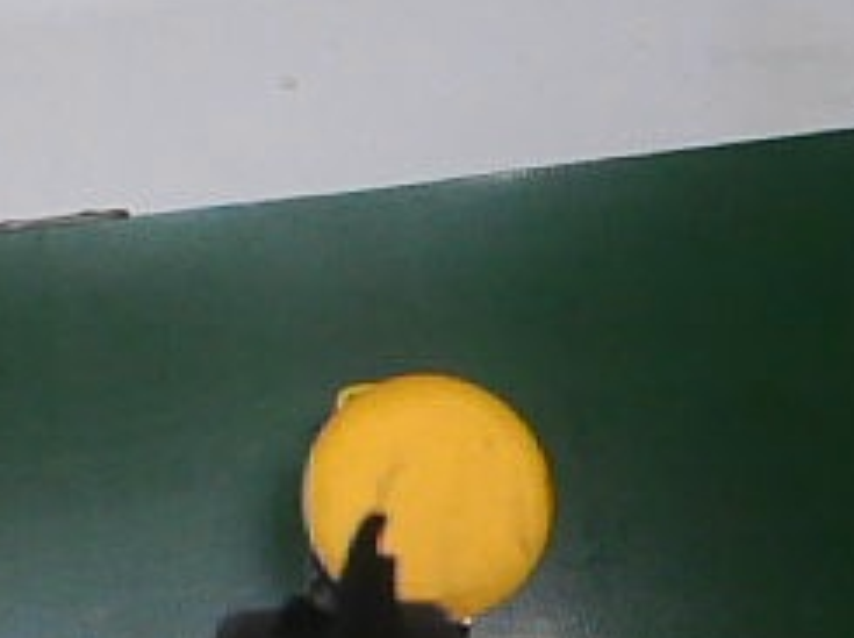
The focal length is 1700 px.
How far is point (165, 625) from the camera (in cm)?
32.4
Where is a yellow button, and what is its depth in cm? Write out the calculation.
Pixel: (427, 451)
Opposite edges: (311, 449), (549, 528)
Span in pixels = √((549 − 311)² + (528 − 449)²) = 251 px
Real span ≈ 4.3 cm
Depth = focal length × real span / span in pixels = 1700 × 4.3 / 251 = 29.1 cm
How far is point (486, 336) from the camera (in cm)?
34.0
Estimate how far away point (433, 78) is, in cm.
42.3
